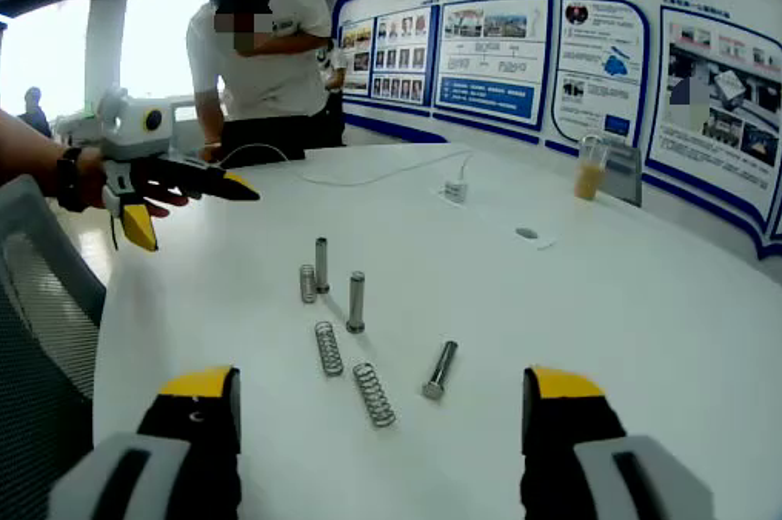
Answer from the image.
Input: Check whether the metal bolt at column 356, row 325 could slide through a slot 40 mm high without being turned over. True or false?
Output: False.
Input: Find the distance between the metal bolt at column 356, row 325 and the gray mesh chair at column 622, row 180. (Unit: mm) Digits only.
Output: 1915
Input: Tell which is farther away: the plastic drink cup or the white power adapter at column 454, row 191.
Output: plastic drink cup
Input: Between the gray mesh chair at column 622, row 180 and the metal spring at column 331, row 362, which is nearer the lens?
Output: metal spring
